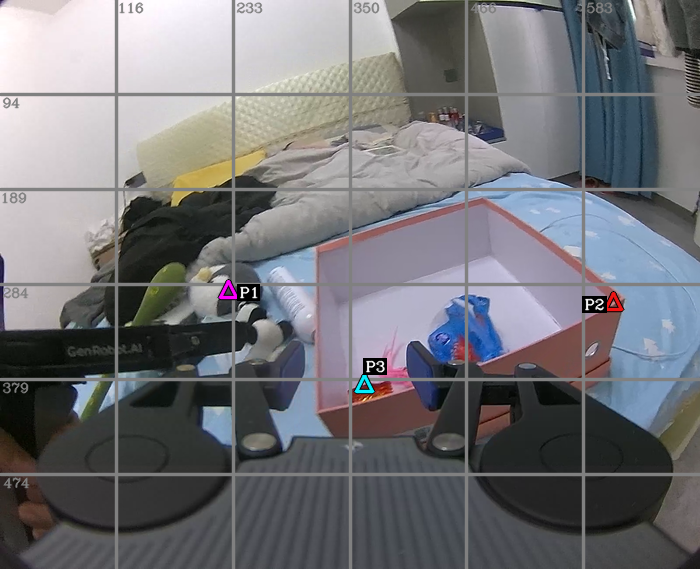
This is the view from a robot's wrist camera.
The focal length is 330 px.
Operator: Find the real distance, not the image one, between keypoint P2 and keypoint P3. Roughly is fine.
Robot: I get 31 centimetres.
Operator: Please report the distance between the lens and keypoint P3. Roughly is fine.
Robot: Depth: 41 centimetres.
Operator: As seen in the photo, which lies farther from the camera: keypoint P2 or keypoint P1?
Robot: Keypoint P1 is farther.
